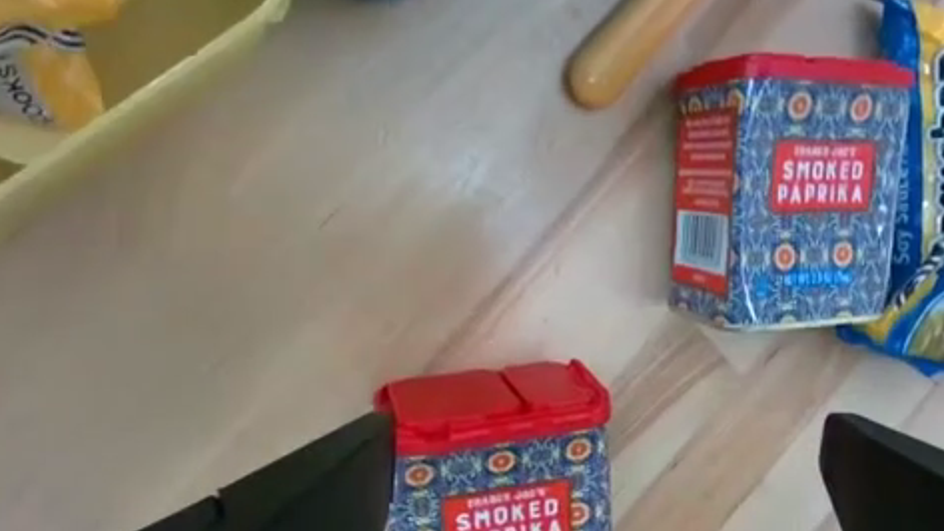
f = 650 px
Q1. Is the smoked paprika tin near x=791, y=118 too wide for a parallel gripper with a 1.7 inches stroke?
(A) Yes
(B) No
A1. (A)

Q2. Horizontal direction for moving the smoked paprika tin near x=791, y=118 to the yellow tray near x=186, y=28? (left/right)
(A) right
(B) left
A2. (B)

Q3. Where is the yellow tray near x=186, y=28 vertically in the frame compared to the smoked paprika tin near x=791, y=118, up or down?
(A) down
(B) up
A3. (B)

